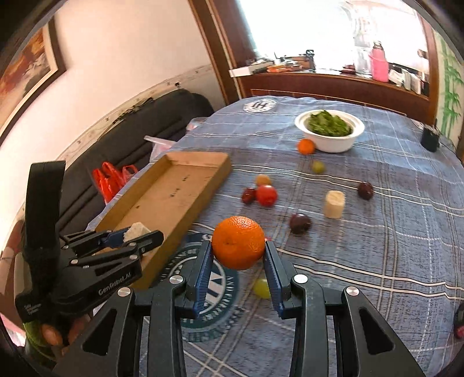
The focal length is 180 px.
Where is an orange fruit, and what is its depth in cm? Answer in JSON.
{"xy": [237, 241], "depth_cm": 10.5}
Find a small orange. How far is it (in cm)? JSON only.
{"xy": [306, 147], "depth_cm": 31.7}
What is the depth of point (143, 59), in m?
0.99
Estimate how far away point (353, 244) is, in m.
0.19
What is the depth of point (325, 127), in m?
0.29
